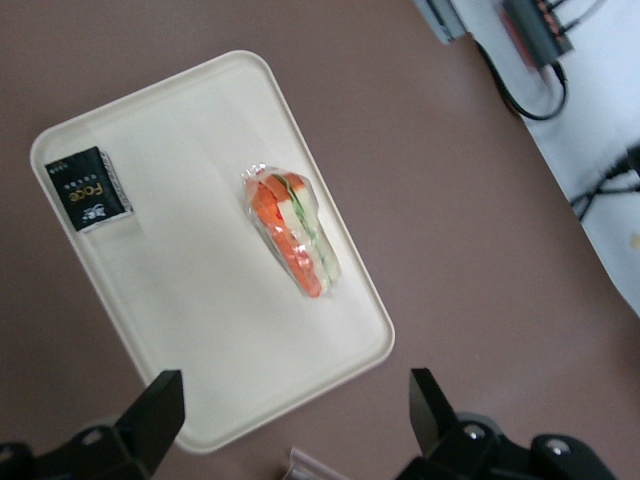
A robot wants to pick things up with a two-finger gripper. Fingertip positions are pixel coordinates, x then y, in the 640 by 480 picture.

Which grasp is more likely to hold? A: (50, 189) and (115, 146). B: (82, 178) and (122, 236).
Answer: A

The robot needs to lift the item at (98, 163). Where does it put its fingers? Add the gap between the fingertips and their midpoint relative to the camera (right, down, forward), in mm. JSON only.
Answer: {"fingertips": [[60, 205], [128, 177]], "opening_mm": 75, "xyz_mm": [-240, -52, 400]}

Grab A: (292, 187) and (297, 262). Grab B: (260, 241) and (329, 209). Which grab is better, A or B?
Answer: B

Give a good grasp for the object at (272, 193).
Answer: [[253, 229], [326, 215]]

